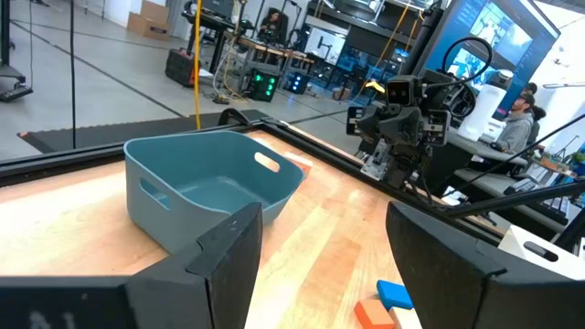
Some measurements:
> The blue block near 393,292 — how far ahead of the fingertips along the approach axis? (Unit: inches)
6.8
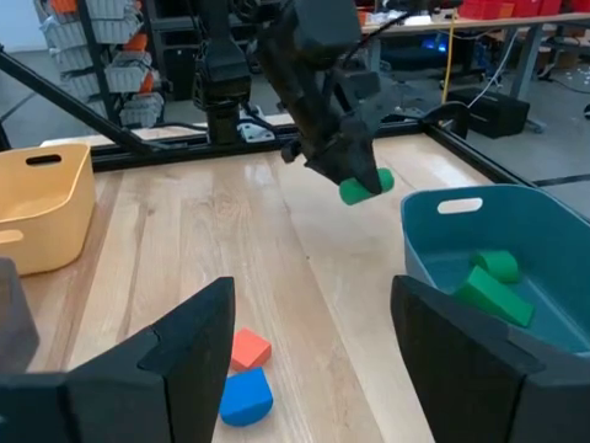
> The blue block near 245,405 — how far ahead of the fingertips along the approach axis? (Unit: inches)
4.7
